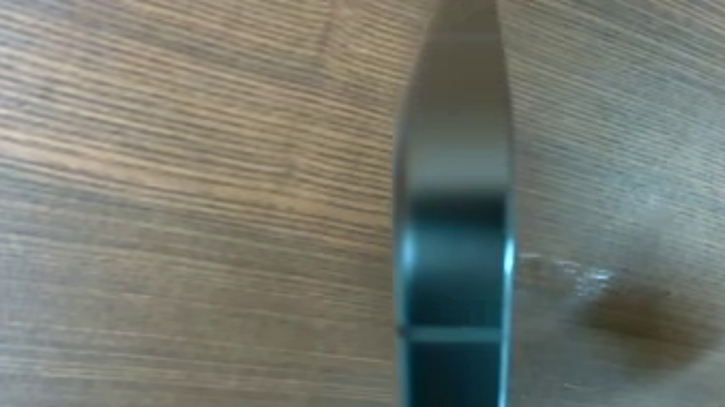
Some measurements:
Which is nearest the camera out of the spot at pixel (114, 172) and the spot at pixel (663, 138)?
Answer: spot at pixel (114, 172)
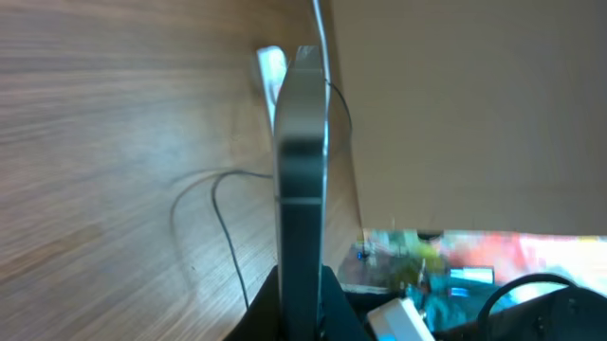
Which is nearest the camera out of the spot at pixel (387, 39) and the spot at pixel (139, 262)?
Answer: spot at pixel (139, 262)
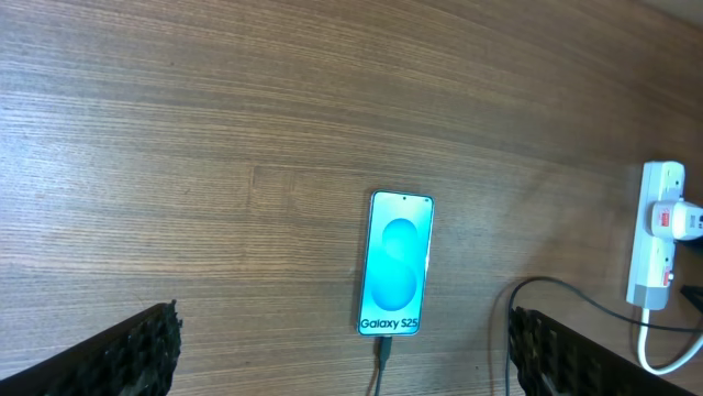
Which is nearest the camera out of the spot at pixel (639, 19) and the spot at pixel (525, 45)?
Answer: spot at pixel (525, 45)
